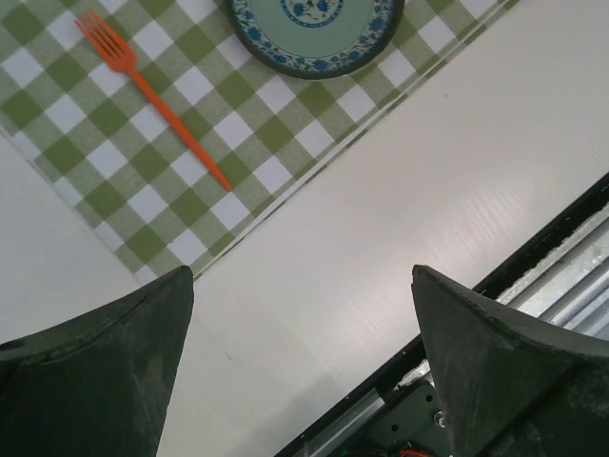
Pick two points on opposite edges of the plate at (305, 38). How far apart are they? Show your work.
Actual span ≈ 12.6 cm
Opposite edges: (240, 39), (389, 39)
Span in the image = 389 - 240 = 149 px
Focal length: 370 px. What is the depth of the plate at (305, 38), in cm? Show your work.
Depth = focal length * actual span / span in the image = 370 * 12.6 / 149 = 31.3 cm
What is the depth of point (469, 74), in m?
0.330
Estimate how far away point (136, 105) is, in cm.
31.1
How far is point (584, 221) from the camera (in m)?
0.342
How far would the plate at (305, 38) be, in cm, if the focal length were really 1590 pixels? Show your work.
Depth = focal length * actual span / span in the image = 1590 * 12.6 / 149 = 134.5 cm
